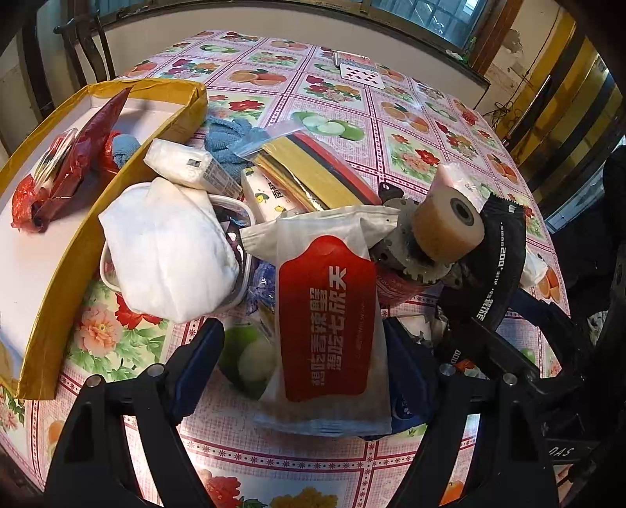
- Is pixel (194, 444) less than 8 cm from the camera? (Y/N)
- N
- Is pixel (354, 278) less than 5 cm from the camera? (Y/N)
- N
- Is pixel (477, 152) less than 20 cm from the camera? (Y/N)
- N
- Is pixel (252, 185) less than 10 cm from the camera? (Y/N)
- N
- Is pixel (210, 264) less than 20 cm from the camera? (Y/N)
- Y
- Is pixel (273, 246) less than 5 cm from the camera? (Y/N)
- N
